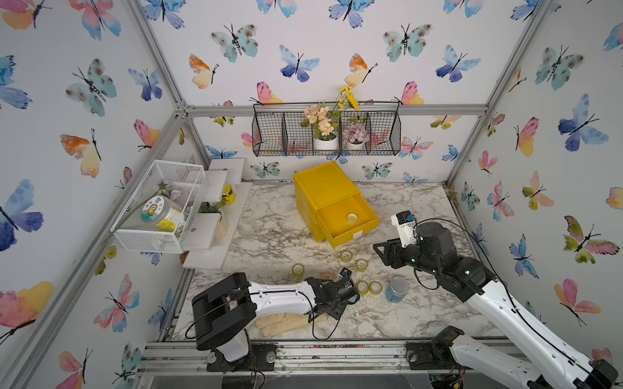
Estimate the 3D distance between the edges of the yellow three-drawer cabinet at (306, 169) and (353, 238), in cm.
34.5
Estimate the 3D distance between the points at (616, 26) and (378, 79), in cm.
57.4
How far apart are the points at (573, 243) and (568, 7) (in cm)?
65.7
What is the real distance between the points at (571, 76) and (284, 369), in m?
1.154
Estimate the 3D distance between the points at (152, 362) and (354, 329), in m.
0.637
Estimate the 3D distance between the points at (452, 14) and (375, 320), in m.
0.999
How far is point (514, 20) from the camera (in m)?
0.750
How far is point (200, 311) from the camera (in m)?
0.457
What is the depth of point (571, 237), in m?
0.651
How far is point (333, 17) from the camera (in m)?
0.750
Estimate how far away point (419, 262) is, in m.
0.599
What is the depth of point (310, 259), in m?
0.972
